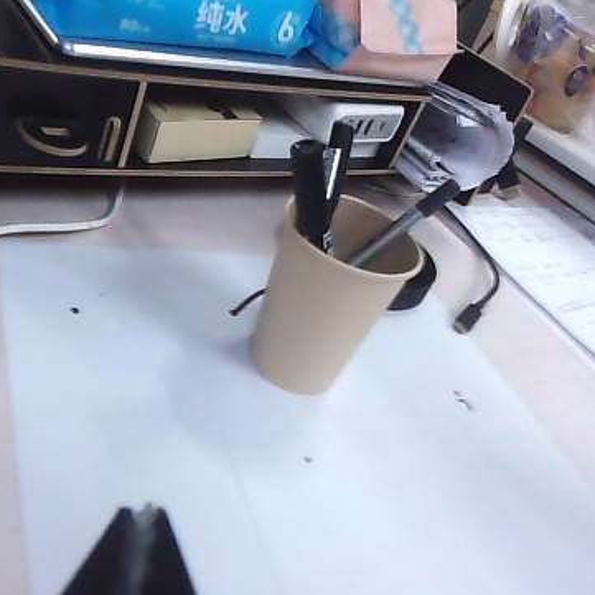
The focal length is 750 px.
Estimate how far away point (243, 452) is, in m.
0.363
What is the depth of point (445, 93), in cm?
59.5
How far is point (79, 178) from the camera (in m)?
0.525
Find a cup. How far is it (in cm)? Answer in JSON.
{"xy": [323, 305], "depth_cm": 37.4}
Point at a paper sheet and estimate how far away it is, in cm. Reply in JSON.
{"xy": [404, 496], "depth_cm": 37.0}
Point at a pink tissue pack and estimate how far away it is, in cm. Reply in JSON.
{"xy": [386, 25], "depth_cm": 51.0}
